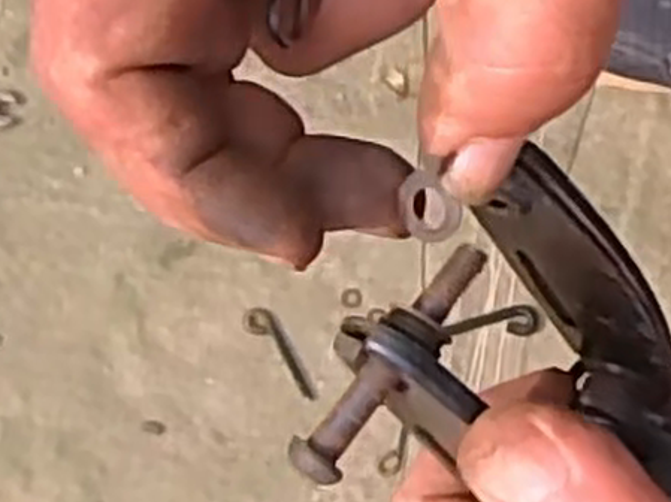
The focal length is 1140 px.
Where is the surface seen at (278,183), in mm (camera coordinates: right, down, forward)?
(-9, -11, 176)

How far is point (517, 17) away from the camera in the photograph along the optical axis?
0.15 meters

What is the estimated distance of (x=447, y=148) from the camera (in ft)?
0.56

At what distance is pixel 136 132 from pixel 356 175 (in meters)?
0.04

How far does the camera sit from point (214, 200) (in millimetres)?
167

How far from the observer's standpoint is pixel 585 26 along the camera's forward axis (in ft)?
0.51

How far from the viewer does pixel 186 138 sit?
0.543 ft

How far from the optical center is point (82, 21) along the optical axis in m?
0.16

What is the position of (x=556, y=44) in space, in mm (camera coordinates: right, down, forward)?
(30, -28, 155)

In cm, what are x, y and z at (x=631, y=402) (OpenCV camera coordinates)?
(6.1, 3.1, 23.5)

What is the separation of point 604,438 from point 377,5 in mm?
83

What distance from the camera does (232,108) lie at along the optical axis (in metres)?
0.18

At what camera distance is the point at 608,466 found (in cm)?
17.4

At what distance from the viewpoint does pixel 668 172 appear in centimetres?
69.3
